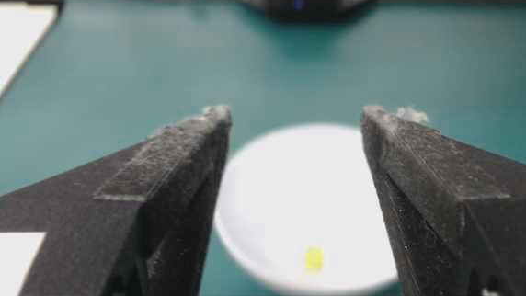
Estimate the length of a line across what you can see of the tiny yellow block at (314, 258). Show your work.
Actual size ≈ 1.6 cm
Edge pixels: (314, 247), (314, 271)
Size in the image = 271 − 247 = 24 px
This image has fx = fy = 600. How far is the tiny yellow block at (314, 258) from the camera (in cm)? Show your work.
Depth = focal length × actual size / size in the image = 600 × 1.6 / 24 = 40.0 cm
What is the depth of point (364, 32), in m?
0.73
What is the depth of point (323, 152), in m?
0.48
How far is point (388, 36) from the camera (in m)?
0.72
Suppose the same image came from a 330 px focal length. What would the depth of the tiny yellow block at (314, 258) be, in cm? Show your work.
Depth = focal length × actual size / size in the image = 330 × 1.6 / 24 = 22.0 cm
